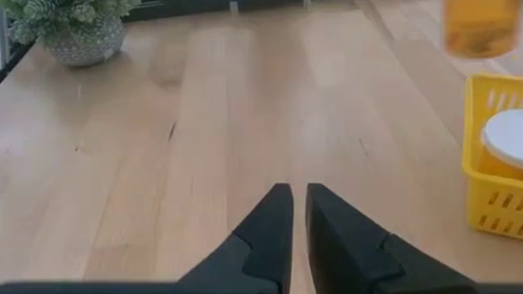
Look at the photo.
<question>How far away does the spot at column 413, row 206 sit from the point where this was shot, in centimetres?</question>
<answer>approximately 27 cm</answer>
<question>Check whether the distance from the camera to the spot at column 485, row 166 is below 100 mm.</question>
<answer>nope</answer>
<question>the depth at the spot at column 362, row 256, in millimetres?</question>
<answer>approximately 68 mm</answer>
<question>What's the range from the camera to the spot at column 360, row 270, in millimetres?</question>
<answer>approximately 68 mm</answer>
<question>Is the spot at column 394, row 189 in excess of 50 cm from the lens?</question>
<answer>nope</answer>
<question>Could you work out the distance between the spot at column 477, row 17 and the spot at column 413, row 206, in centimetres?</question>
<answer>approximately 13 cm</answer>
